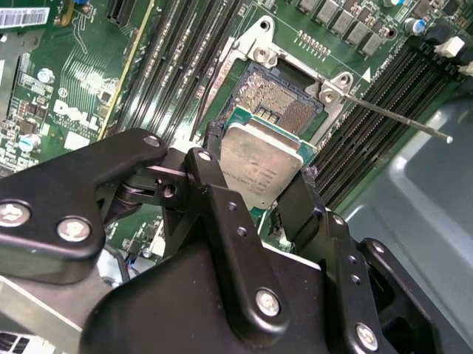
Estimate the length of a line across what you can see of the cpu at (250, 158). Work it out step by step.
Real span ≈ 4.1 cm
Endpoints: (222, 143), (289, 181)
Span in pixels = √((289 - 222)² + (181 - 143)²) = 77 px
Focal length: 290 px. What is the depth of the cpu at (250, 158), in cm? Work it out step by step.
Depth = focal length · real span / span in pixels = 290 · 4.1 / 77 = 15.4 cm
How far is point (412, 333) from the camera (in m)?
0.089
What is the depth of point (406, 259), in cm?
15.9
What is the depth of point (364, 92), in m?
0.174
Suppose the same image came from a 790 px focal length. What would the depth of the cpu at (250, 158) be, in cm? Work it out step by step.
Depth = focal length · real span / span in pixels = 790 · 4.1 / 77 = 42.1 cm
